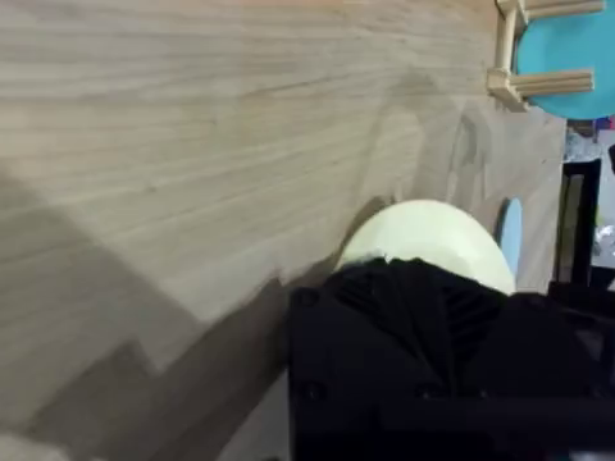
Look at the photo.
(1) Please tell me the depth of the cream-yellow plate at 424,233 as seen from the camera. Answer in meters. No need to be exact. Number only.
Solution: 0.21
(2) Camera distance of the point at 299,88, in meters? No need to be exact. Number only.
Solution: 0.16
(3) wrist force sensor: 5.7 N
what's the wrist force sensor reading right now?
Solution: the wrist force sensor reads 5.7 N.
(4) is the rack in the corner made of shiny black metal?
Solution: no, it looks like light wood
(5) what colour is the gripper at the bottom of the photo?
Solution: the gripper is black.
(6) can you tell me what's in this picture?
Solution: a black gripper is over a pale yellow plate on a wood-grain surface, with a wooden rack and a blue-green plate near the top right corner.
